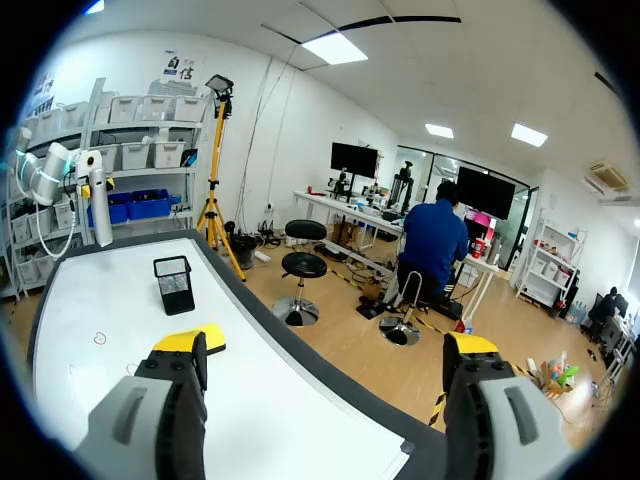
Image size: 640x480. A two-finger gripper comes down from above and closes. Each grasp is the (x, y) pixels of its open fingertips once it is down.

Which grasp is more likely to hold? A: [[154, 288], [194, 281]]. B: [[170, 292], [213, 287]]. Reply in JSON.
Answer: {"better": "A", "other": "misses"}

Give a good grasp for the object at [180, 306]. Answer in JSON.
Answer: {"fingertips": [[153, 278], [191, 273]]}

